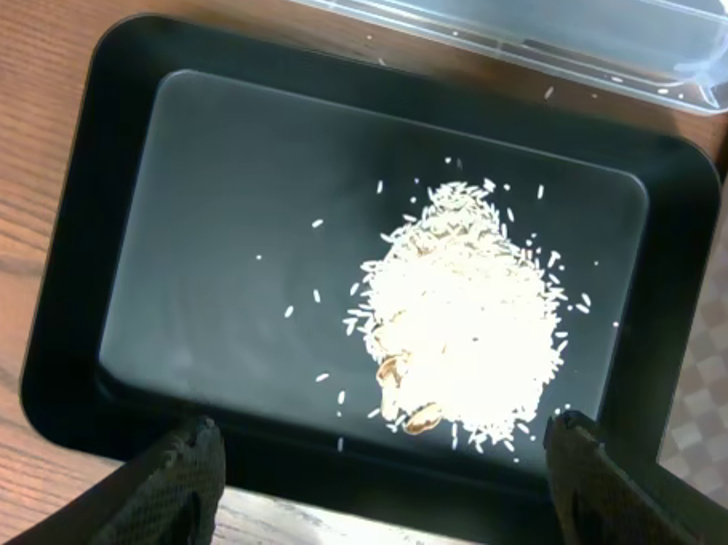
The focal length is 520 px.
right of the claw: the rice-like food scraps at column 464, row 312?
yes
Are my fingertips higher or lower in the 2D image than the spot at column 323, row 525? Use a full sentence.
The fingertips are higher in the 2D image.
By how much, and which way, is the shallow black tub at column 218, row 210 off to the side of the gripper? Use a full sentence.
To line the gripper up with the shallow black tub at column 218, row 210, it needs to move 7.8cm left.
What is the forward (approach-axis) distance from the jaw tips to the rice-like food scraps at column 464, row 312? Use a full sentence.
In the gripper's forward direction, the gap from the tips to the rice-like food scraps at column 464, row 312 measures 14.5cm.
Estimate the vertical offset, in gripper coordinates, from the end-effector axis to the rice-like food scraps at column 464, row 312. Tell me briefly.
It's 6.3cm down.
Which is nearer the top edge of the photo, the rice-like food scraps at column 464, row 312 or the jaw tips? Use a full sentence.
The rice-like food scraps at column 464, row 312 is nearer the top of the photo than the jaw tips.
